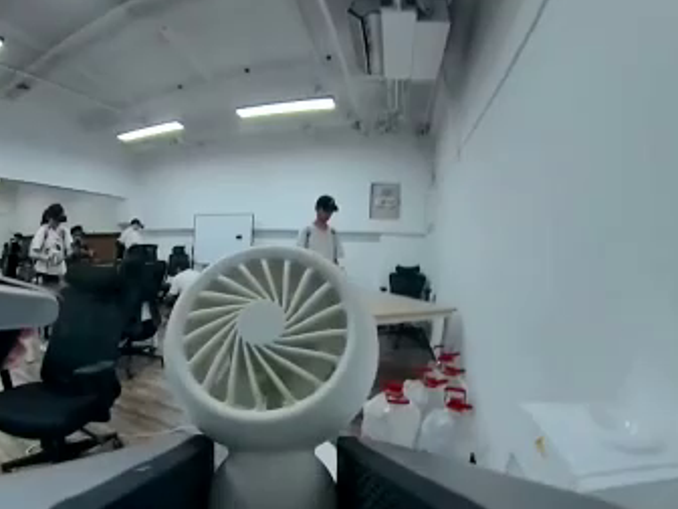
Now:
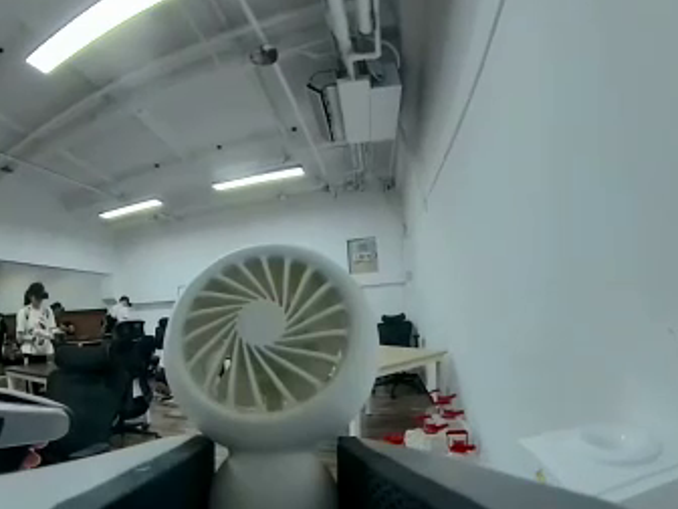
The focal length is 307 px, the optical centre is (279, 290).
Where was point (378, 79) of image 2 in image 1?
[425, 12]
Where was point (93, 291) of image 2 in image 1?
[109, 215]
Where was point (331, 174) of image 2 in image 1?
[364, 111]
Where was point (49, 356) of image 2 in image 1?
[62, 275]
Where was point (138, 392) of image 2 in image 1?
[147, 316]
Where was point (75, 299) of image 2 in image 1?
[92, 223]
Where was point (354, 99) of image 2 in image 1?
[396, 32]
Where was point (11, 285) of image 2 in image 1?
[27, 206]
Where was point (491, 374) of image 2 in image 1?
[499, 337]
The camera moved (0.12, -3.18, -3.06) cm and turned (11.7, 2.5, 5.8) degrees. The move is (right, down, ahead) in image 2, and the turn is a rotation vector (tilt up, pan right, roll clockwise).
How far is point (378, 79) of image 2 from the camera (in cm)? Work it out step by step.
Match in image 1: (425, 12)
Lens distortion: too large to triangulate
Depth ≈ 211.3 cm
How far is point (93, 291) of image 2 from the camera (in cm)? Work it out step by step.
Match in image 1: (109, 215)
Lens distortion: too large to triangulate
Depth ≈ 623.0 cm
